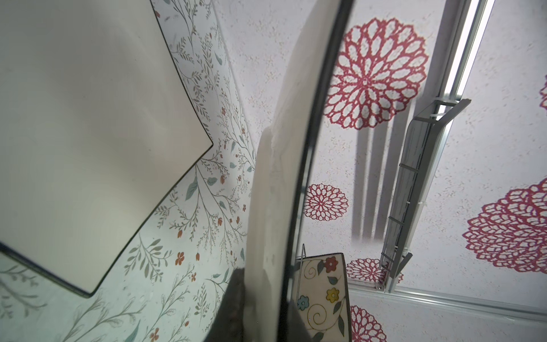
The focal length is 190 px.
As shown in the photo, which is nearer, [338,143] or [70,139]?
[70,139]

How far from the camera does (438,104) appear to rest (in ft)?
1.198

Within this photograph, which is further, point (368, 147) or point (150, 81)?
point (368, 147)

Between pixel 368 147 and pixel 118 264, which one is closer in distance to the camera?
pixel 118 264

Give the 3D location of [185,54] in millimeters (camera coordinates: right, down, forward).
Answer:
(-108, -162, 287)

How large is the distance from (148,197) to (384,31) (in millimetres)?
472

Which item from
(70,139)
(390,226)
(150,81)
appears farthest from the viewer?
(390,226)

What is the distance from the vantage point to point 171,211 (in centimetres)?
25.3

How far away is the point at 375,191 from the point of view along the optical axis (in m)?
0.570

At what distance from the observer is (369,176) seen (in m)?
0.547

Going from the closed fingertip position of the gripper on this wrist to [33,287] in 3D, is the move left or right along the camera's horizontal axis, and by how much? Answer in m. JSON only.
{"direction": "left", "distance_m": 0.158}

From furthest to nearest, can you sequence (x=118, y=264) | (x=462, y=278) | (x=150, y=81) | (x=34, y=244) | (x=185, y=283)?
(x=462, y=278)
(x=185, y=283)
(x=150, y=81)
(x=118, y=264)
(x=34, y=244)

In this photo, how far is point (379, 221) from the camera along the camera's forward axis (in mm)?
631

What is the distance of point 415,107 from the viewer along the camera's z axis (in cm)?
41.3

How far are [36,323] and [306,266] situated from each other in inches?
21.75

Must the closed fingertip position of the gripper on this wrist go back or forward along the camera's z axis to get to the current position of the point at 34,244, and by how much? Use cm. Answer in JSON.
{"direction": "forward", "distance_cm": 4.2}

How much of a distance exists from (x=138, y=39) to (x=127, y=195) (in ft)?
0.539

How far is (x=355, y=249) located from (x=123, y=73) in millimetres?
850

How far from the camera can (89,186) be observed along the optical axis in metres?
0.169

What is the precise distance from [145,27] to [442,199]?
2.415 feet

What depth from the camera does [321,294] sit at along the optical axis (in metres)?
0.478

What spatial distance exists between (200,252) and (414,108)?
1.671 ft

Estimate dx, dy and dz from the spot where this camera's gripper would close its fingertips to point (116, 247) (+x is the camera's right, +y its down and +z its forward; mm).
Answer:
(-137, 20, 94)

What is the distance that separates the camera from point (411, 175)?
1.234 feet

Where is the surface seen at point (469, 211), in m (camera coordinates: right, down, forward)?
(0.573, 0.105, 0.515)

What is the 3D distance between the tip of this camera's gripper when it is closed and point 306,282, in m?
0.513

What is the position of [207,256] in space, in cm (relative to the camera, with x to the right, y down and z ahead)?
(-8.4, 13.6, 32.2)
